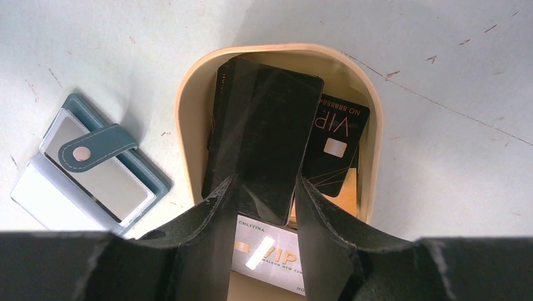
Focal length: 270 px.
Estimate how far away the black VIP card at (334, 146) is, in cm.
14.3
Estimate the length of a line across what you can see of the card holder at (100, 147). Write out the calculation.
Physical size ≈ 10.1 cm
Edges: (41, 144), (138, 219)
Apparent size = √((138 − 41)² + (219 − 144)²) = 123 px
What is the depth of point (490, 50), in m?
0.133
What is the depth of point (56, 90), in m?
0.207
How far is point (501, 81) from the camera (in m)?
0.136
